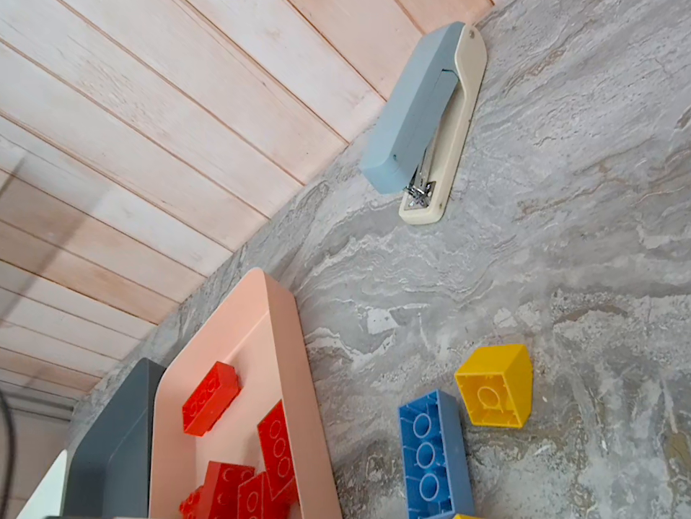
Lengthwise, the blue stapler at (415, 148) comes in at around thirteen centimetres.
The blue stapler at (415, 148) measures seven centimetres across.
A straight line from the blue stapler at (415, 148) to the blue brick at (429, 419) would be eighteen centimetres long.
